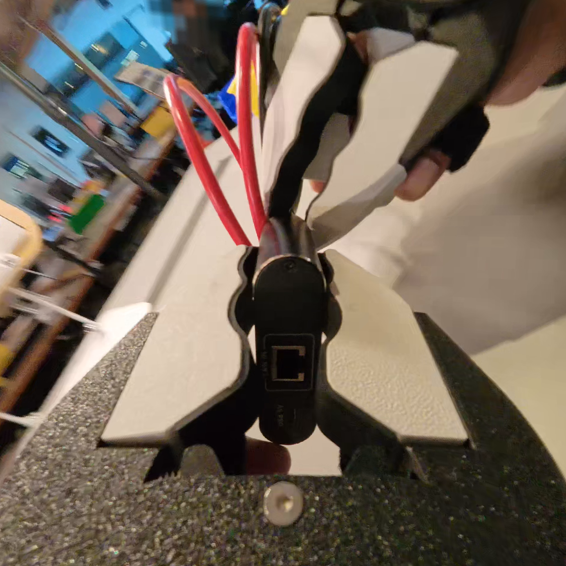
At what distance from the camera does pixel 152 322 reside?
0.296 ft

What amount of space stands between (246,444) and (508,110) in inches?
11.81

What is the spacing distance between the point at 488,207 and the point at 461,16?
0.446ft

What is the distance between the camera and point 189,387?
72mm

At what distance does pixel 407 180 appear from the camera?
0.464 ft

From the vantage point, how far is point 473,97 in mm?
110

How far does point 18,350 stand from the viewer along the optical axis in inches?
55.57

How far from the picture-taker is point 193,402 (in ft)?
0.23

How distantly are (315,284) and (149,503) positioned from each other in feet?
0.21

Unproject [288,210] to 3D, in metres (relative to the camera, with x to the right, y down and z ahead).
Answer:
(0.003, -0.034, 0.153)

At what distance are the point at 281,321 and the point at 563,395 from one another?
0.14 metres

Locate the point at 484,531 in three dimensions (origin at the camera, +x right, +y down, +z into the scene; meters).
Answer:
(0.029, 0.035, 0.047)

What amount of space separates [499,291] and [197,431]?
183 millimetres

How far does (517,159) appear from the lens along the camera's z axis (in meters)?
0.22

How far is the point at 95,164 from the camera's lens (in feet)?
11.68

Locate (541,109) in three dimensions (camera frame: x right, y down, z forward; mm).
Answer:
(185, -124, 233)

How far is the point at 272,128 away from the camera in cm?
14.6
